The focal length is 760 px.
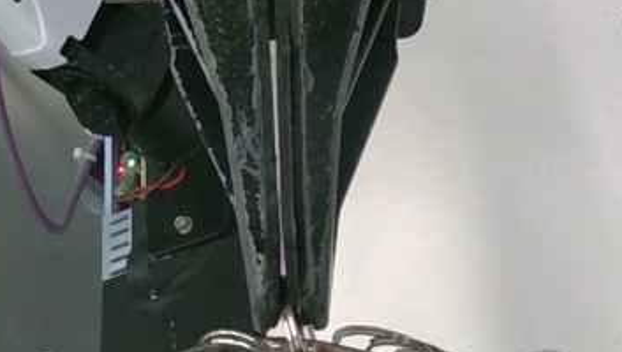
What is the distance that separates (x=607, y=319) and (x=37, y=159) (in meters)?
0.504

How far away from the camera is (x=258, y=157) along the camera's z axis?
139mm

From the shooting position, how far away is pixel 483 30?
0.544 metres

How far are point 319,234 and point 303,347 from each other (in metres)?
0.024

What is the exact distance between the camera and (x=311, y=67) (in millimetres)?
137

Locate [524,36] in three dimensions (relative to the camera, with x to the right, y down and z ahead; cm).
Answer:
(14.5, -9.3, 52.7)

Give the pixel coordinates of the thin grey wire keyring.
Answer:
(228,349)

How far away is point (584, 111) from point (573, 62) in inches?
1.52

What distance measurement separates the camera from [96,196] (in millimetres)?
638

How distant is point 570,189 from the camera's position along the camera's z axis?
1.505 feet

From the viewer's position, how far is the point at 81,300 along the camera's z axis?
23.27 inches

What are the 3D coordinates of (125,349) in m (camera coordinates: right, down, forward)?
(-0.134, 0.126, 0.545)

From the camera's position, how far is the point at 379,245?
1.629ft

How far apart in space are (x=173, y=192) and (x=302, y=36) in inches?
18.28

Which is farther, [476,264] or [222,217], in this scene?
[222,217]

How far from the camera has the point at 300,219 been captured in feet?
0.460

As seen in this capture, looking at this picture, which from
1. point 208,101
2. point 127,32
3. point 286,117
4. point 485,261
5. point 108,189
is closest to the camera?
point 286,117

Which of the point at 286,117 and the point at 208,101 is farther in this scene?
the point at 208,101
